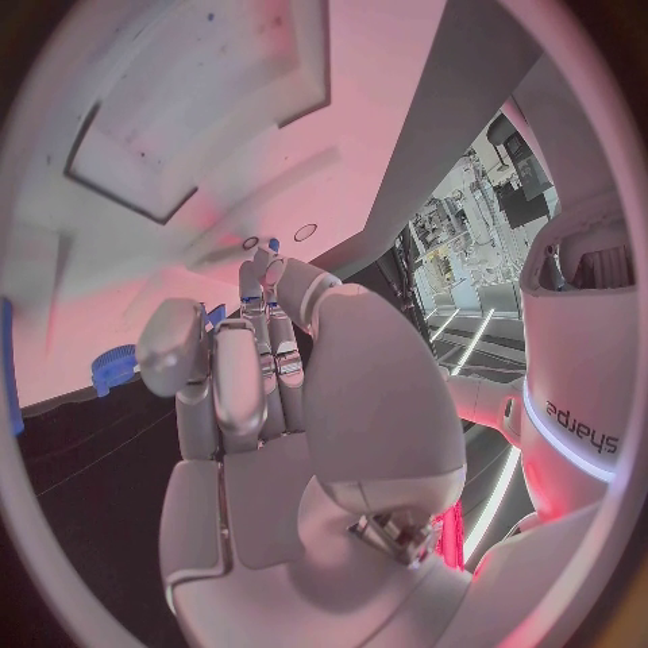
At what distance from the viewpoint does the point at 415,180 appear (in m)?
0.173

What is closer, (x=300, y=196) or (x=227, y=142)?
(x=227, y=142)

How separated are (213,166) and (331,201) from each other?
108mm

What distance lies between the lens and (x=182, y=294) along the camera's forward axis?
0.125m

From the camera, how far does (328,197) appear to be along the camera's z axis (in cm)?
12.8

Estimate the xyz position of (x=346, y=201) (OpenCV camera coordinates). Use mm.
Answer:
(26, -86, 148)

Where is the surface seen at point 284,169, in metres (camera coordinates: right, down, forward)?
(-0.017, -0.063, 0.080)

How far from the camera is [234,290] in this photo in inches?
7.11

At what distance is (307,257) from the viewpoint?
8.75 inches

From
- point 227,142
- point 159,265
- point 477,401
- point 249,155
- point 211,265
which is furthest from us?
point 477,401

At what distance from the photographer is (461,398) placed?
368 millimetres

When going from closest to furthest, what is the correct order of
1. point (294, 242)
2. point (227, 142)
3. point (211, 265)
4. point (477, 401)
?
point (227, 142) → point (211, 265) → point (294, 242) → point (477, 401)

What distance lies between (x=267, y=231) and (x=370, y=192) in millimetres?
103

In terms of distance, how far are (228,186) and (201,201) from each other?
14mm

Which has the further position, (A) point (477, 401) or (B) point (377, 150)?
(A) point (477, 401)

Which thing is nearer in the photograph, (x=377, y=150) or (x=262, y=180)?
(x=262, y=180)

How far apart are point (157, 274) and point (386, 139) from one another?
0.544 feet

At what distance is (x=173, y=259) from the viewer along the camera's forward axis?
89 millimetres

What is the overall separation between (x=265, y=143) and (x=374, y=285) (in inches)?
26.60

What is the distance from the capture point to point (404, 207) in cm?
24.7

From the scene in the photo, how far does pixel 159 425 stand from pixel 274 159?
2.937 ft

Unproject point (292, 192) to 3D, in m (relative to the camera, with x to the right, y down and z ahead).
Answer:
(-0.015, -0.064, 0.100)

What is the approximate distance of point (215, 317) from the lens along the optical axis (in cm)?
18.0
